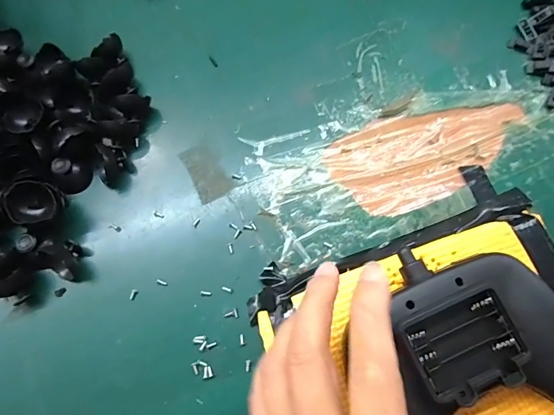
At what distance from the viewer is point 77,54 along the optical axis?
30.2 centimetres

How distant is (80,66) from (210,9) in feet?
0.380

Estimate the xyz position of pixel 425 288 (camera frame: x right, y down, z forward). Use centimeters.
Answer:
(7.9, 4.3, 20.4)

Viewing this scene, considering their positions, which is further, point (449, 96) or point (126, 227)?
point (449, 96)

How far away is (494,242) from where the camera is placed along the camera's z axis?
245mm

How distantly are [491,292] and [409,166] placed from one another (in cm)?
11.0

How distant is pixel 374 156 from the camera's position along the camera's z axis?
0.283m

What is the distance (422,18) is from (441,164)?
0.412ft

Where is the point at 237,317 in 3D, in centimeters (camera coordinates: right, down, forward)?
(-2.5, 7.1, 24.3)

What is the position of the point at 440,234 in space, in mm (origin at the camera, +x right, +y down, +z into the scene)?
(110, 18, 260)

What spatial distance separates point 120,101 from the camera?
0.275 metres

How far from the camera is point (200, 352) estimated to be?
9.19 inches

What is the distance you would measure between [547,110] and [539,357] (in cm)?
19.3

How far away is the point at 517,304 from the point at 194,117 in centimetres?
24.1

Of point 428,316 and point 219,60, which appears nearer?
point 428,316

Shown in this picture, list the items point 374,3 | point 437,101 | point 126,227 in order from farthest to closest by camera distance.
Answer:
point 374,3
point 437,101
point 126,227

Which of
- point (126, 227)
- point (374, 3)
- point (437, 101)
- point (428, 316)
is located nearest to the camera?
point (428, 316)

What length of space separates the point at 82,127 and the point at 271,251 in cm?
15.2

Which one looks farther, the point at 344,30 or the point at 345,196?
the point at 344,30

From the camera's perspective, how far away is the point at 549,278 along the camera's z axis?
0.238 meters

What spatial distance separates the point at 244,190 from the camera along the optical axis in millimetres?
272

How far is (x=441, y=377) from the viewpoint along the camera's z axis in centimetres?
19.0

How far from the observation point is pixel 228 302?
246mm
